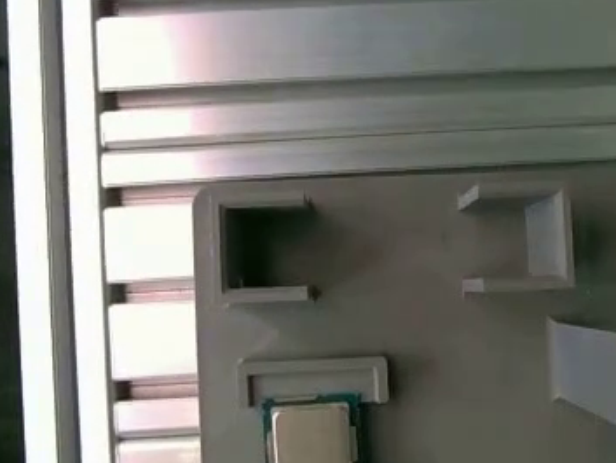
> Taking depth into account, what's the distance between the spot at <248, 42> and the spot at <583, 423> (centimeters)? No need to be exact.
~21 cm.
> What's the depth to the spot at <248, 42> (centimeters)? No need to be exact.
~29 cm.
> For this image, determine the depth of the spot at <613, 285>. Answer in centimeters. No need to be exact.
~27 cm.
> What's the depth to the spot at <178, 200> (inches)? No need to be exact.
~12 in.
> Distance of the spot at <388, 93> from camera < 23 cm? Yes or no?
No.
